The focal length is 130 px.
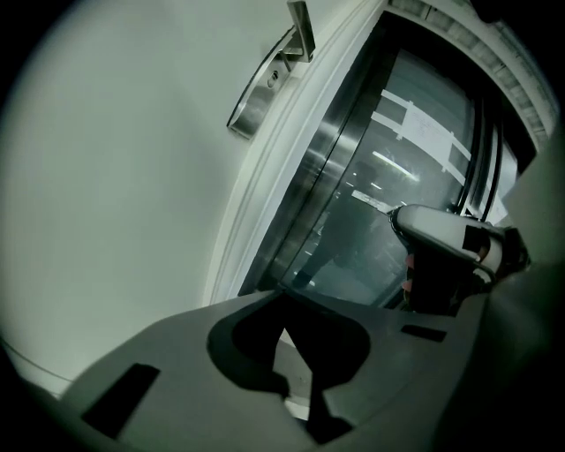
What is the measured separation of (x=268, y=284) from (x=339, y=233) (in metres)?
0.550

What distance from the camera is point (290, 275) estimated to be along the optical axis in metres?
0.772

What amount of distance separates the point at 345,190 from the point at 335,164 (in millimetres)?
134

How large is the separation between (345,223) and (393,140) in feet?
1.610

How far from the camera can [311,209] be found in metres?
0.663

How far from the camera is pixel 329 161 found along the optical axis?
23.20 inches

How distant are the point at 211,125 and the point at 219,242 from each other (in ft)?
0.922

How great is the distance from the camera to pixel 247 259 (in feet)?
1.775

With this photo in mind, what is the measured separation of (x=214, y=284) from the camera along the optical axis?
15.96 inches

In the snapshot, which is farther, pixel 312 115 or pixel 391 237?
pixel 391 237

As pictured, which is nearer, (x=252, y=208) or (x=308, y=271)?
(x=252, y=208)

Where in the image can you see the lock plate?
[263,94]

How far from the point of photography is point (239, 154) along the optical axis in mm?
258

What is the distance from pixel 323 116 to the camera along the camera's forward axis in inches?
17.87

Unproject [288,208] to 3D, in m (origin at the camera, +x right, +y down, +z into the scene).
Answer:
(0.023, -0.076, 0.583)

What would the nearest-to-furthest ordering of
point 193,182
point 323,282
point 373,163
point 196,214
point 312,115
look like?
point 193,182 → point 196,214 → point 312,115 → point 373,163 → point 323,282

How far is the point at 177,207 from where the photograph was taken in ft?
0.624

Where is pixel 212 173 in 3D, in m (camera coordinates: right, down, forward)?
(-0.133, -0.098, 0.223)
